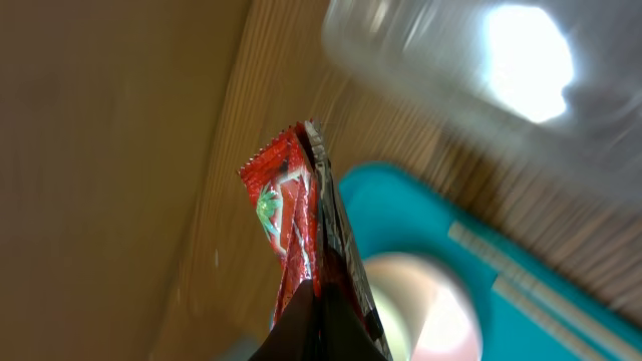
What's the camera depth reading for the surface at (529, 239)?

~24.5 cm

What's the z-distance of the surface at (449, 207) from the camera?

~27.2 cm

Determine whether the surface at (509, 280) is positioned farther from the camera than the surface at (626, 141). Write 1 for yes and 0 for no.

1

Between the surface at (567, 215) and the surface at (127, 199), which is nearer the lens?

The surface at (567, 215)

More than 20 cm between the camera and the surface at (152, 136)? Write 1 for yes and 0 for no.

1

